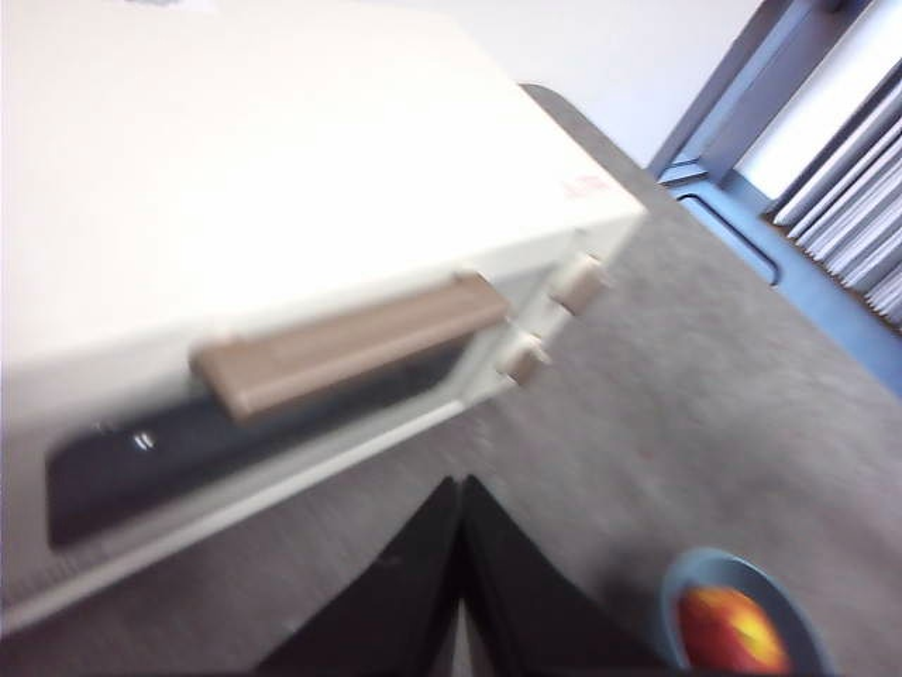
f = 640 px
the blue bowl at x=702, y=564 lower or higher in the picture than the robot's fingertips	lower
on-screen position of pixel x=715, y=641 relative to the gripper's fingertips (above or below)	below
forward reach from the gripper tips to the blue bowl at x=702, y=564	25 centimetres
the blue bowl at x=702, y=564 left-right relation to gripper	right
